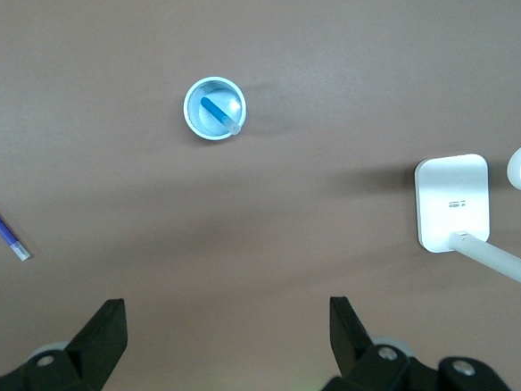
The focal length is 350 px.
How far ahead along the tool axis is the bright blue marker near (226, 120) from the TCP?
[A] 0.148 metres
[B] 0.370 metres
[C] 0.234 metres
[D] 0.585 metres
B
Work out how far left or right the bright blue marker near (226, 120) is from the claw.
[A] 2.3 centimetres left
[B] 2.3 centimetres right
A
